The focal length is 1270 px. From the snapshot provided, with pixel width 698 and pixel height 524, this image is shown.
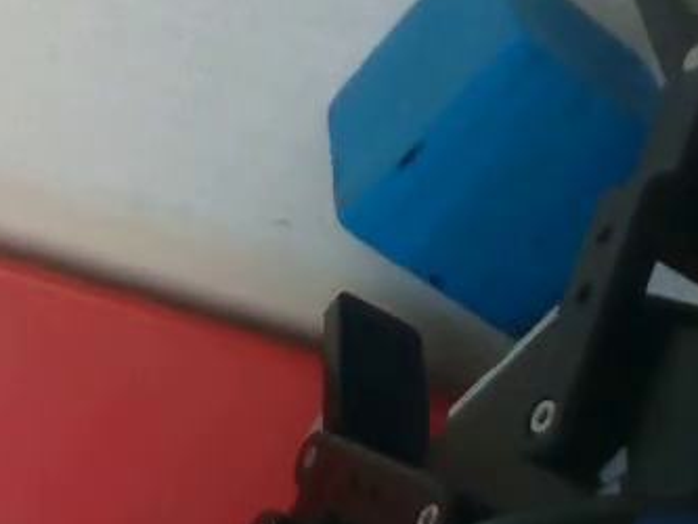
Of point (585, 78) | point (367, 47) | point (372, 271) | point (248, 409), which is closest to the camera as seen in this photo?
point (585, 78)

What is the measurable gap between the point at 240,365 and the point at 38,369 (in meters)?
0.049

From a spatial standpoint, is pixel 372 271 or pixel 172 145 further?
pixel 372 271

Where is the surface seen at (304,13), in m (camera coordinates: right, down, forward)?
(-0.009, -0.050, 0.261)

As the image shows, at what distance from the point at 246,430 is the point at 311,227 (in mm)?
64

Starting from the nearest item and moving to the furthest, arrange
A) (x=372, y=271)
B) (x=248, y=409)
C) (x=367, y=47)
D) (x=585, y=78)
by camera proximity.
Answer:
(x=585, y=78) → (x=367, y=47) → (x=372, y=271) → (x=248, y=409)

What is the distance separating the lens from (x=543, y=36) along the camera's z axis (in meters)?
0.219

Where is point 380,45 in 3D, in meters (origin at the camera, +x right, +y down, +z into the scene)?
(0.006, -0.044, 0.264)

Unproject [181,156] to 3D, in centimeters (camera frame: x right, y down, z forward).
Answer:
(-3.7, -2.3, 27.9)

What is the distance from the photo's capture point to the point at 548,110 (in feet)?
0.724

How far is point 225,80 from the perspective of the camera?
0.269 meters

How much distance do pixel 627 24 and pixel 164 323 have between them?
12.5 centimetres

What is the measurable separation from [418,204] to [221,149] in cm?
6.3

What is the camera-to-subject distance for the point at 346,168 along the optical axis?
0.802 ft

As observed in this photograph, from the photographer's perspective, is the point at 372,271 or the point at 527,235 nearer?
the point at 527,235

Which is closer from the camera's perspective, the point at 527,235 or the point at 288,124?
the point at 527,235

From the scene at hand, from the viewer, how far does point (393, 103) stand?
24.2 cm

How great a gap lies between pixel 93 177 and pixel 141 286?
0.102 feet

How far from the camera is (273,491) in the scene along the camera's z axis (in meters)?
0.338

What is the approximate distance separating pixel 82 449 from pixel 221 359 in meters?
0.047

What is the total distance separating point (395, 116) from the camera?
0.785 ft

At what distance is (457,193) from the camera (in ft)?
0.756

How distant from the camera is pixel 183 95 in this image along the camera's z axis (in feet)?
0.886
